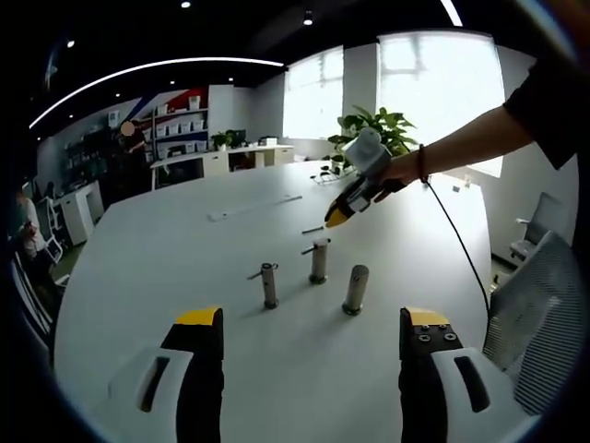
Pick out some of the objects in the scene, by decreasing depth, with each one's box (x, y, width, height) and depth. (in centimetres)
- white storage bin: [195, 140, 12, 12]; 443.1 cm
- white storage bin: [193, 120, 12, 11]; 420.0 cm
- white storage bin: [189, 96, 12, 15]; 387.7 cm
- white storage bin: [168, 124, 11, 11]; 373.2 cm
- green potted plant: [211, 130, 22, 21]; 301.5 cm
- white cabinet: [202, 152, 28, 25]; 268.5 cm
- green potted plant: [323, 105, 95, 70]; 74.2 cm
- metal cylinder: [309, 238, 21, 46]; 27.0 cm
- metal cylinder: [261, 263, 17, 46]; 22.4 cm
- metal cylinder: [342, 265, 28, 51]; 21.6 cm

